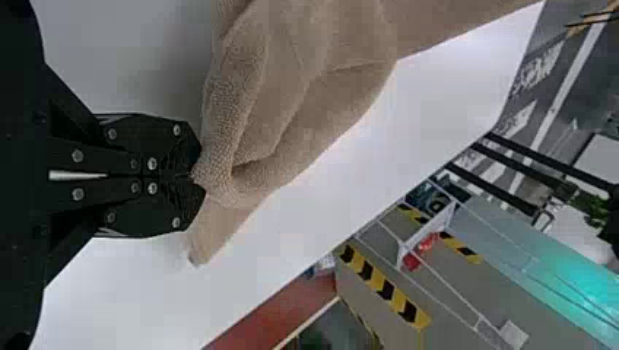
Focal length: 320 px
Along the camera's viewing axis, point [581, 263] is 2.15 m out.
Point [227, 254] lies at roughly 0.41 m from the camera.
The nearer to the camera, of point [102, 250] and point [464, 288], is point [102, 250].
Comparing point [485, 235] and point [432, 331], the more distant object is point [485, 235].
